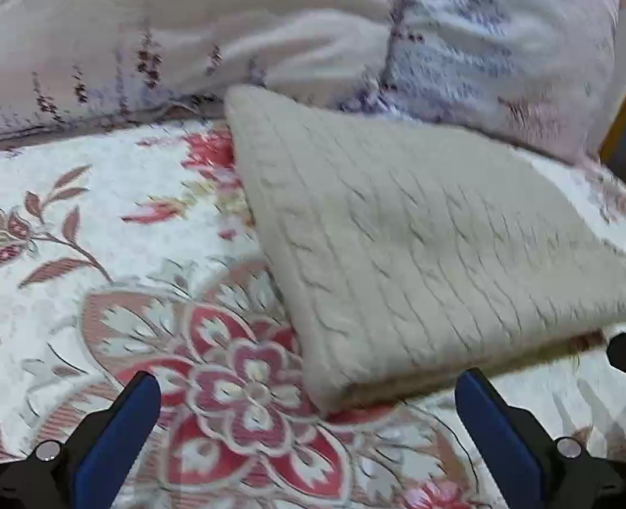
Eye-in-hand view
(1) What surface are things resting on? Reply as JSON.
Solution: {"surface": "bed", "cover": "white fabric with a red and pink floral pattern"}
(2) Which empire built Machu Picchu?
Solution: The Inca Empire
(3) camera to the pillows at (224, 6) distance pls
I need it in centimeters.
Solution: 22.6 cm
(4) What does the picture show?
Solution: A beige cable-knit item lies on a floral bedspread in front of patterned pillows, with a gripper's two dark-and-blue fingers at the bottom.
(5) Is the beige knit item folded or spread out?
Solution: The beige knit item is folded.
